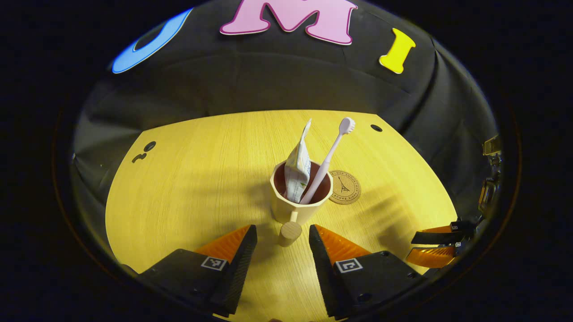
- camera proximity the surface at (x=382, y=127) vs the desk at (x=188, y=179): The desk at (x=188, y=179).
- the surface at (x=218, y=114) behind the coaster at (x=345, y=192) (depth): 15.8 cm.
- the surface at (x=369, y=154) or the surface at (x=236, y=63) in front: The surface at (x=236, y=63).
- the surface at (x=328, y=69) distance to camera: 32.3 cm.
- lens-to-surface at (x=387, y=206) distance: 25.1 cm.
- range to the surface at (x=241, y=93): 37.2 cm.
